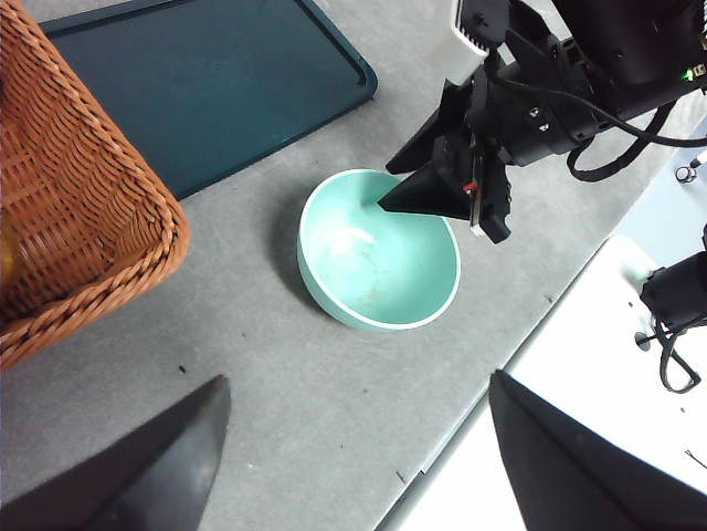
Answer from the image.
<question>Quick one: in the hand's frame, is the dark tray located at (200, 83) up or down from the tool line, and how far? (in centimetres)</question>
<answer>It's 6.7 centimetres up.</answer>
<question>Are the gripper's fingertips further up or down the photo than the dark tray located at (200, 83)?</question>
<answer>The gripper's fingertips are further down in the photo.</answer>
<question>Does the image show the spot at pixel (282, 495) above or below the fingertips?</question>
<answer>In the image, the spot at pixel (282, 495) is below the fingertips.</answer>
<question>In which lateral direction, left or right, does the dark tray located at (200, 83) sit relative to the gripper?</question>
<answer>Pretty sure it's left.</answer>
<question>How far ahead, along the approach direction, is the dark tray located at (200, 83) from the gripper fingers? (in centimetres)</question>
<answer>Something like 31.9 centimetres.</answer>
